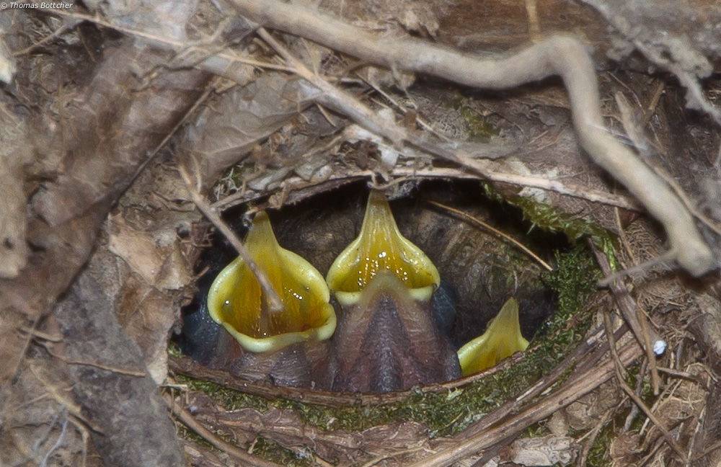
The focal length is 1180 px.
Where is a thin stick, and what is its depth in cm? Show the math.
Pixel: (465, 175)
Opposite edges: (217, 201), (638, 207)
Apparent size = sqrt((638 - 217)^2 + (207 - 201)^2) = 421 px
Real size: about 6.0 cm
Depth = focal length * real size / apparent size = 1180 * 6.0 / 421 = 16.8 cm
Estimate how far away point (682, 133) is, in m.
0.167
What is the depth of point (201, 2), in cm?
15.5
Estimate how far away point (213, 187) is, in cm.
16.8
